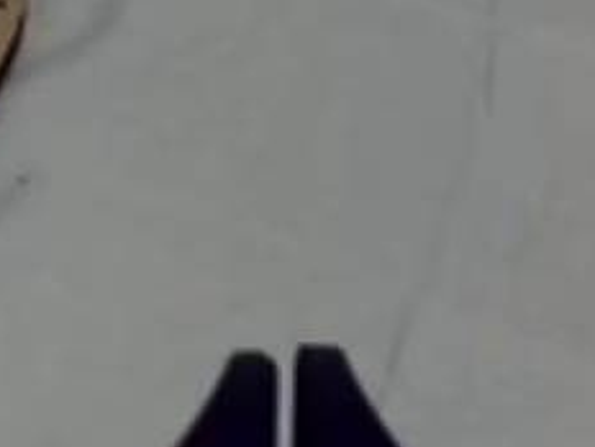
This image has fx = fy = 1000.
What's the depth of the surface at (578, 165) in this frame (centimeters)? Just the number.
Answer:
38.7
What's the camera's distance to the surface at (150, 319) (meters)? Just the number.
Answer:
0.305
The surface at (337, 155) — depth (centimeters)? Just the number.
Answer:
36.6
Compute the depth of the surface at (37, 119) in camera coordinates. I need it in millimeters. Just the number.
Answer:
348
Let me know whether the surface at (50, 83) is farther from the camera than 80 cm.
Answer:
no
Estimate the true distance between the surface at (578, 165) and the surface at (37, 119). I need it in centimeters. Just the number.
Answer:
20.9
